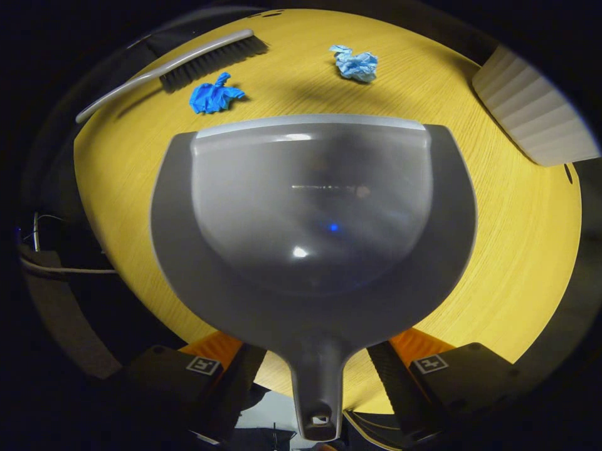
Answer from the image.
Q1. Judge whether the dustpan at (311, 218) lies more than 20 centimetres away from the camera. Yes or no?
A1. No.

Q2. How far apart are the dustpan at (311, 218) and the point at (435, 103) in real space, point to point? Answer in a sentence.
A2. I'd say 19.5 centimetres.

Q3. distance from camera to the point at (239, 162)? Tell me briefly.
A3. Estimated at 15.0 centimetres.

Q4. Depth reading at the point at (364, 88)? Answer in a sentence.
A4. It's roughly 14.7 centimetres from the lens.

